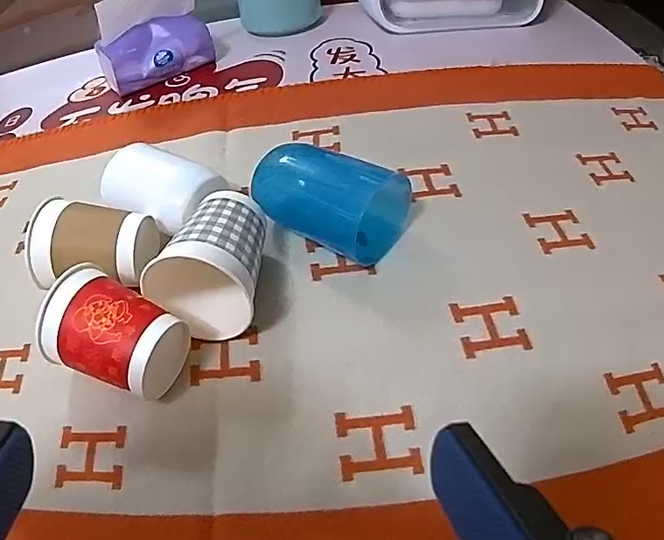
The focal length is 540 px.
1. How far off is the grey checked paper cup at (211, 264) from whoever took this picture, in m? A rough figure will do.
~0.31 m
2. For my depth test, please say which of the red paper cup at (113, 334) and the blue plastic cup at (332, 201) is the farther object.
the blue plastic cup
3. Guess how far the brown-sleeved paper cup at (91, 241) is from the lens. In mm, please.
~349 mm
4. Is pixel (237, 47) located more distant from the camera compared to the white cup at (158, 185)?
yes
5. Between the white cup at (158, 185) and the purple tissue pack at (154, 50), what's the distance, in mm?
~307 mm
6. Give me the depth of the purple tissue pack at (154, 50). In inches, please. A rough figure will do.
~24 in
